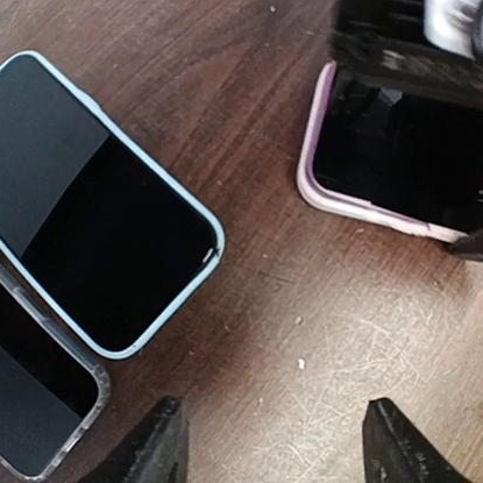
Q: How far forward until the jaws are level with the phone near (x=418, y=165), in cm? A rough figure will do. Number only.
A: 10
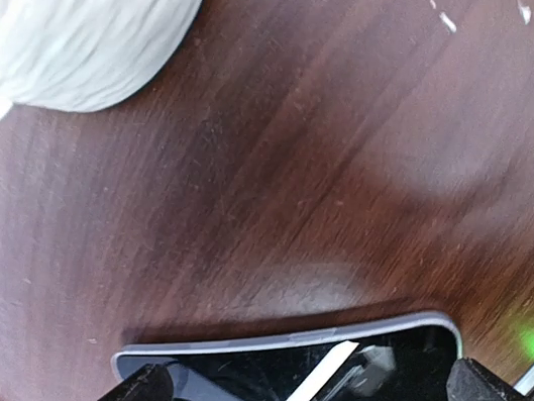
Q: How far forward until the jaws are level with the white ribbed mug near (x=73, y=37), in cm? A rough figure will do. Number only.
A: 2
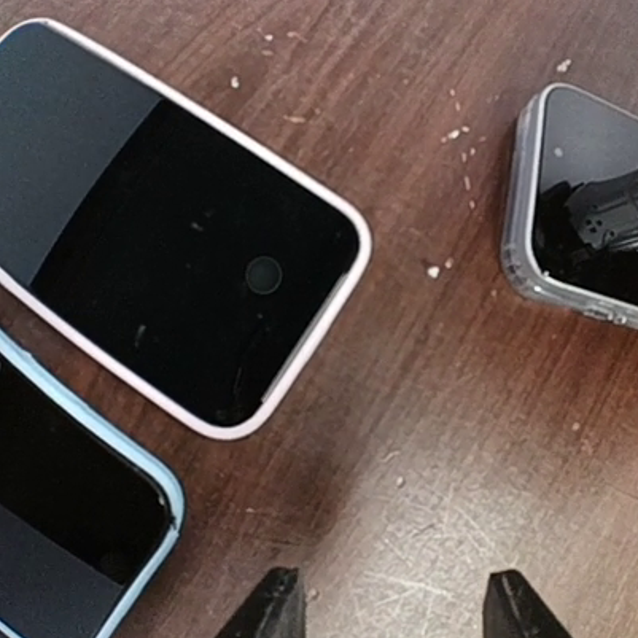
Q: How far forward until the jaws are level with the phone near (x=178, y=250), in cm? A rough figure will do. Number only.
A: 7
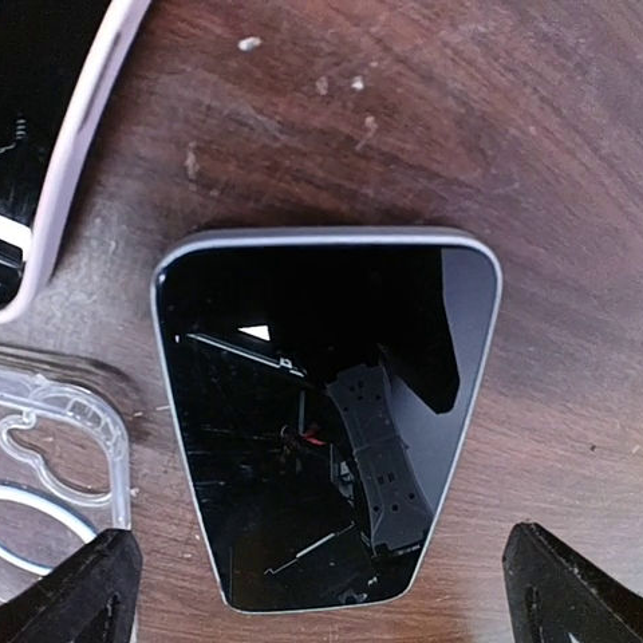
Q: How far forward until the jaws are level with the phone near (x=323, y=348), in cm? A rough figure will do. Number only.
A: 2
